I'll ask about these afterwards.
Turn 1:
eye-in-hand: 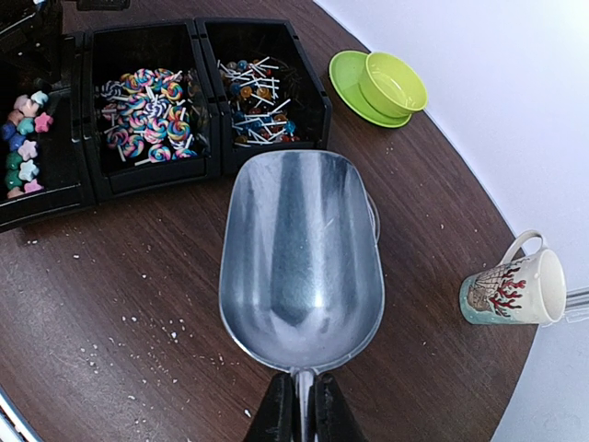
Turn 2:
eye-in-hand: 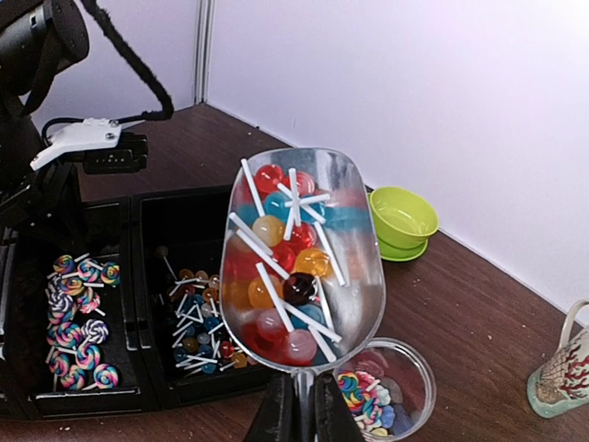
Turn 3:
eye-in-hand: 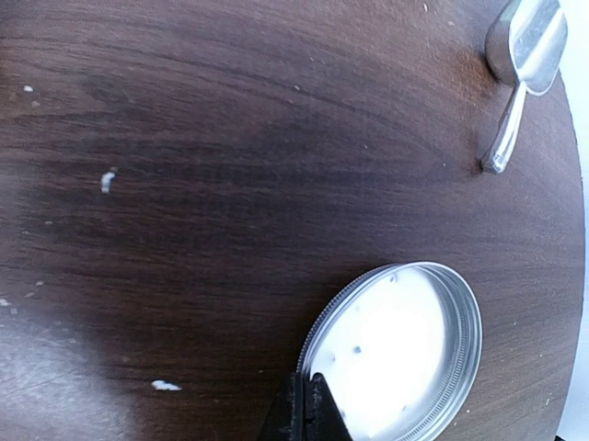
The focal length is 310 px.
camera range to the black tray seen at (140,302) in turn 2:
19.8 cm
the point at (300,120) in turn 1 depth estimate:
35.7 cm
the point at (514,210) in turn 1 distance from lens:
49.5 cm
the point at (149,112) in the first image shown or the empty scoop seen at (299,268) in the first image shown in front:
The empty scoop seen at (299,268) in the first image shown
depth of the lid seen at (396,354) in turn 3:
11.5 cm
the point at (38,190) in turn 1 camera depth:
21.8 cm
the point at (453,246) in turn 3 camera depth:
13.8 cm
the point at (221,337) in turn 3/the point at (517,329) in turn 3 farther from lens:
The point at (517,329) in turn 3
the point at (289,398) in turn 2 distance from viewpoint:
7.5 cm
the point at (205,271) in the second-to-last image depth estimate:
30.2 cm
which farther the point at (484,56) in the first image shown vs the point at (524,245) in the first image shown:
The point at (524,245) in the first image shown
